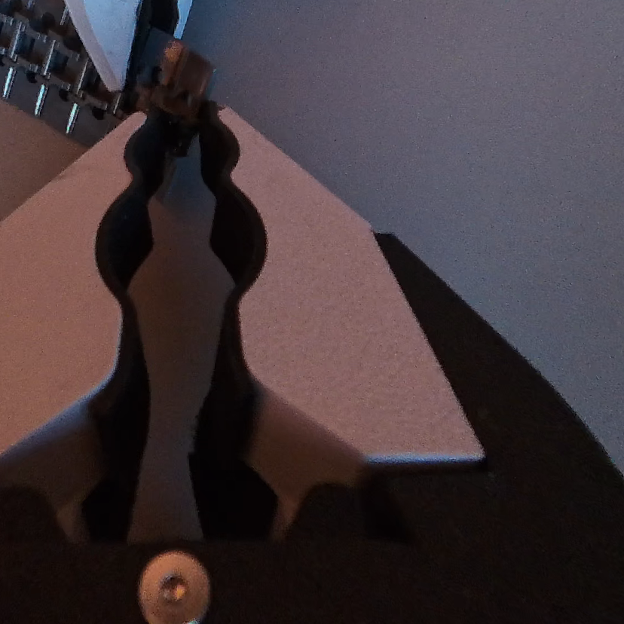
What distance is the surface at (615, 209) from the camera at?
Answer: 165 millimetres
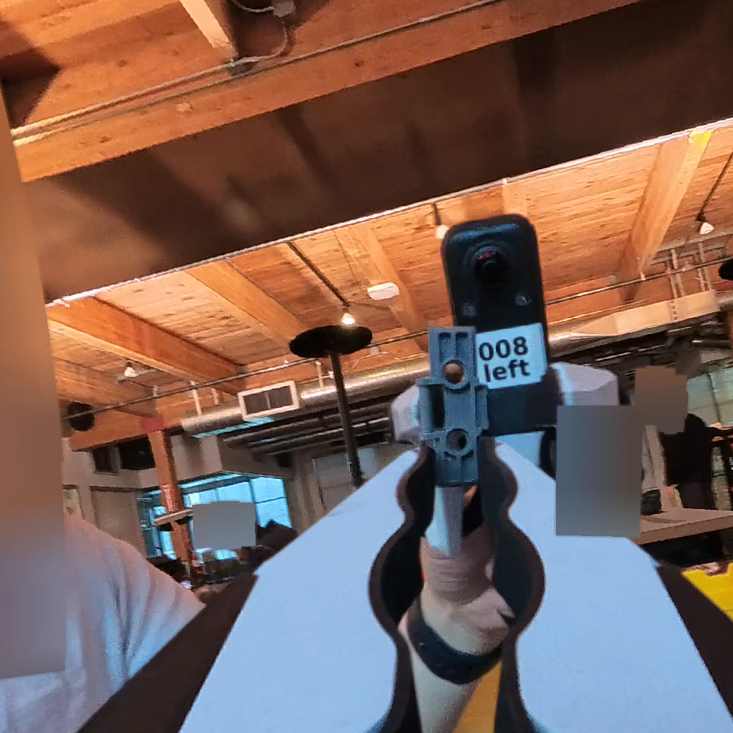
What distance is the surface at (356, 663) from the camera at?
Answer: 74 millimetres
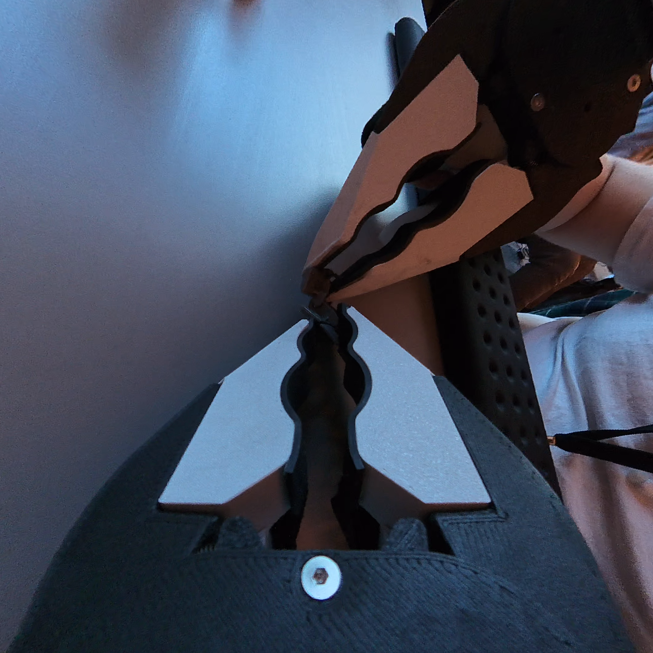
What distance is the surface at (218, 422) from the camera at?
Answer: 81 millimetres
